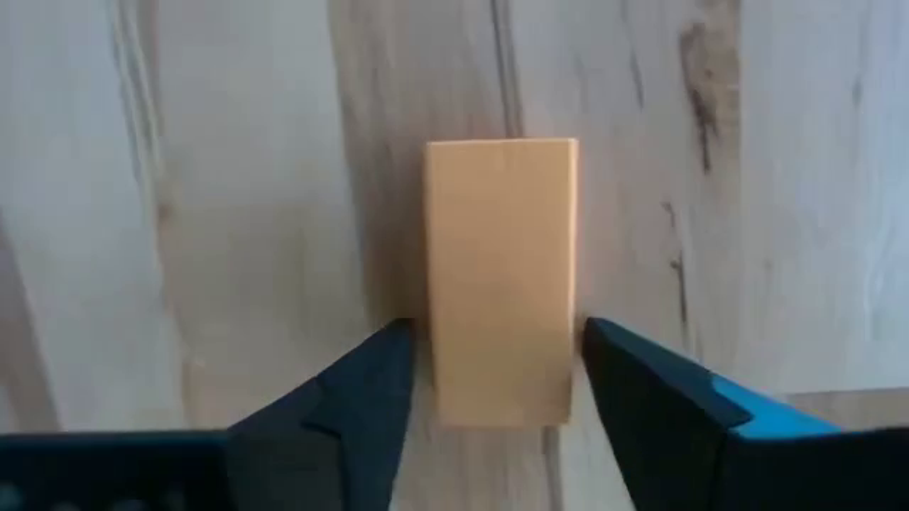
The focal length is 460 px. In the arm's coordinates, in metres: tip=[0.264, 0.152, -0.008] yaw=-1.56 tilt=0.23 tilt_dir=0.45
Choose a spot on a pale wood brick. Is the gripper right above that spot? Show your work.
Pale wood brick: pixel (500, 270)
Where the gripper would land: (507, 336)
Error right in the image ≈ -0.002 m
Error up in the image ≈ 0.018 m
Image right, in the arm's axes = (cos(yaw), sin(yaw)) = (cos(-1.56), sin(-1.56)) = (0.011, -1.000)
Image up, in the arm's axes = (-sin(yaw), cos(yaw)) = (1.000, 0.011)
Move = error right * image right + error up * image up = -0.002 * (0.011, -1.000) + 0.018 * (1.000, 0.011) = (0.018, 0.002) m
Goal = tip + move = (0.264, 0.152) + (0.018, 0.002) = (0.282, 0.154) m
Length of the move = sqrt(0.018^2 + 0.002^2) = 0.018 m
Lined up (within 0.02 m)? 0.018 < 0.02, so yes
